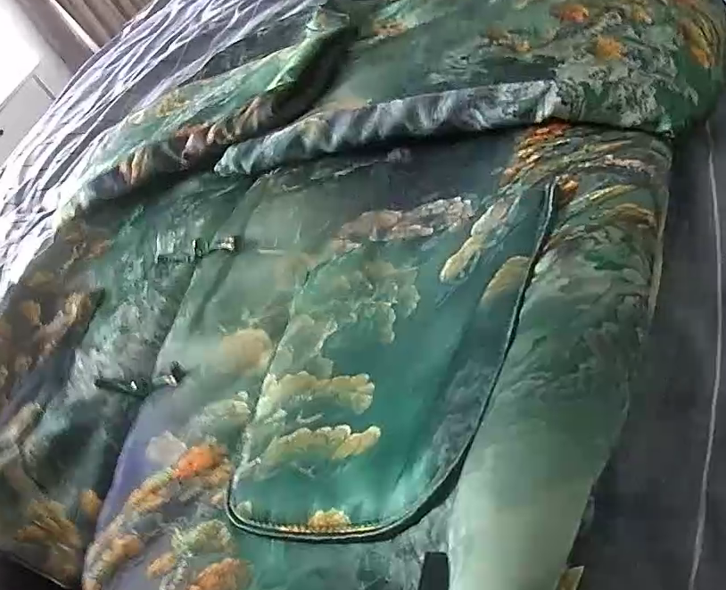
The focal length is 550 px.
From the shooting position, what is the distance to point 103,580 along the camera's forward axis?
19.6cm

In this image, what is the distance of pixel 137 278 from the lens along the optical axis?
1.188 ft

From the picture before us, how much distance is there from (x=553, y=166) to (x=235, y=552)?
8.10 inches

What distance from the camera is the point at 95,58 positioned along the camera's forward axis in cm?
121.1

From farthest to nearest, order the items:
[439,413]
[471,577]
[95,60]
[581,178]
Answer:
1. [95,60]
2. [581,178]
3. [439,413]
4. [471,577]

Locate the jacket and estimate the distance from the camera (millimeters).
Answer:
(344,304), 224 millimeters

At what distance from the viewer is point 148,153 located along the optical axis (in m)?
0.425

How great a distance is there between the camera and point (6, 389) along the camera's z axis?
1.218 feet

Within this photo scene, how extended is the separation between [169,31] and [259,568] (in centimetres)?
113.3

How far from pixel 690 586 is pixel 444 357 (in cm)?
12.1

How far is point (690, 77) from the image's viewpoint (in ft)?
0.803

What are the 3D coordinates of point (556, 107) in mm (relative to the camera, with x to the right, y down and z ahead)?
(93, -100, 258)

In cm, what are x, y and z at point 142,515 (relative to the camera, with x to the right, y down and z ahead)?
(-10.0, 8.8, 21.2)

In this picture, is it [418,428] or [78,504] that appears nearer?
[418,428]

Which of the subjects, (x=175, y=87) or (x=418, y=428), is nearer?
(x=418, y=428)

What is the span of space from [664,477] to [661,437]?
0.055ft

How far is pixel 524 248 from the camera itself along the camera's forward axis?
0.649 feet

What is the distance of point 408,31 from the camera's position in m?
0.382
